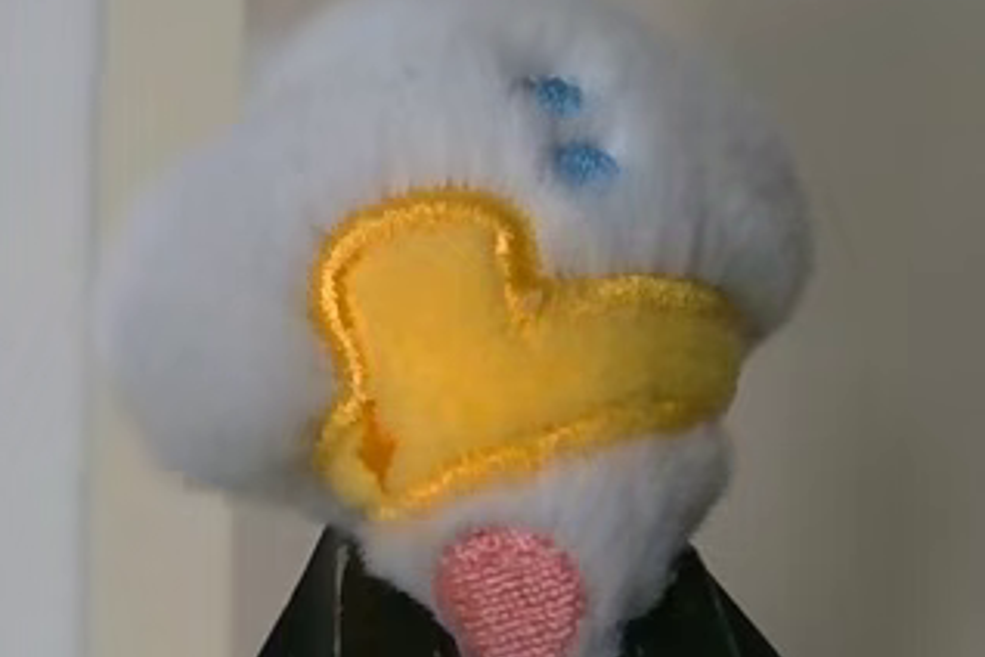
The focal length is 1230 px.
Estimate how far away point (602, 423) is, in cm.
6.9
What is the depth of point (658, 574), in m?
0.072
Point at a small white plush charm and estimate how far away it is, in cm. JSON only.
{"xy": [463, 268], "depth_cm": 7.0}
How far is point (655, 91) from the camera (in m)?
0.076
